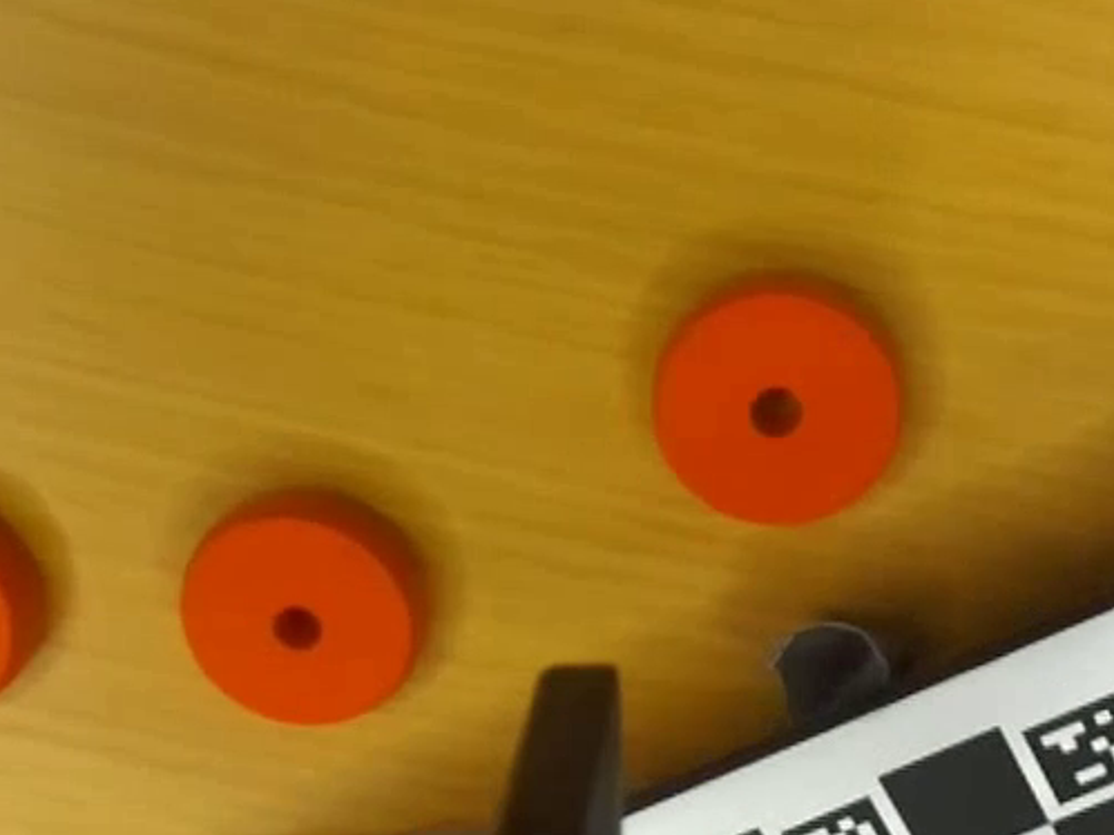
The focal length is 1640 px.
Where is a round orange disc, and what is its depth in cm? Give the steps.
Location: (306, 610)
Edges: (183, 625), (421, 591)
Apparent size = √((421 − 183)² + (625 − 591)²) = 240 px
True size ≈ 3.7 cm
Depth = focal length × true size ÷ apparent size = 1640 × 3.7 ÷ 240 = 25.3 cm
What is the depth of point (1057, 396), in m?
0.244
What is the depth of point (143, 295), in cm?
24.1
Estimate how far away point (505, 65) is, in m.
0.227
